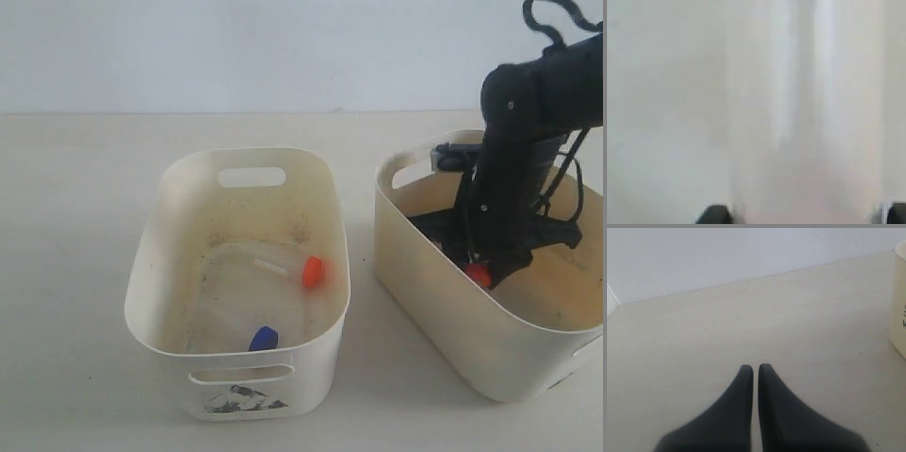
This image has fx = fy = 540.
If you stretched a string from the point at 706,7 straight to the point at 883,89, how long would it be (m)? Just the number.
Answer:
0.049
Guess how far the point at 883,89 is from the lens. [m] Just the number.
Answer:
0.136
Tell me the distance between the camera and the point at 708,19. [m] Just the number.
Answer:
0.134
What distance is there between the point at 708,19 and the point at 617,33 (m)? Just the number.
Answer:
0.023
From the point at 643,49, how far is the point at 612,10 (m)? Just the number.
Answer:
0.011
What is the distance between the camera and the point at 706,7 (m)? Just the number.
Answer:
0.133
Could you estimate how far the point at 631,44 is from the camera (m)? Just the number.
Answer:
0.137
